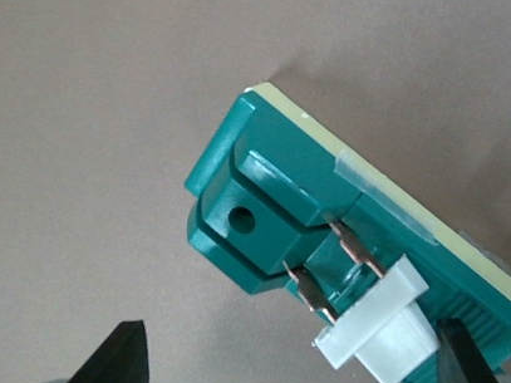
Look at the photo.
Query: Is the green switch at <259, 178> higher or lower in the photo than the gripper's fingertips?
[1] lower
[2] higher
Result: [2] higher
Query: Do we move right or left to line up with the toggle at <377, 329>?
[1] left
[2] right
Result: [2] right
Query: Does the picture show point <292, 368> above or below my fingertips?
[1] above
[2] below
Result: [2] below
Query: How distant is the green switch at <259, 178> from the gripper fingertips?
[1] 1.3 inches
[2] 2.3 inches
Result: [2] 2.3 inches
